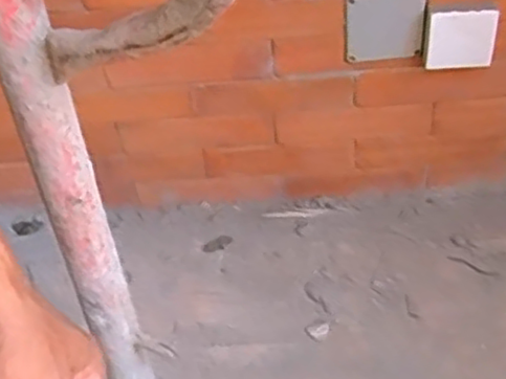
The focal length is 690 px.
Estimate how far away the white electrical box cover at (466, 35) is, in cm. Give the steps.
Opposite edges: (425, 39), (496, 39)
Actual span ≈ 9.4 cm
Span in the image = 496 − 425 = 71 px
Depth = focal length × actual span / span in the image = 690 × 9.4 / 71 = 91.4 cm
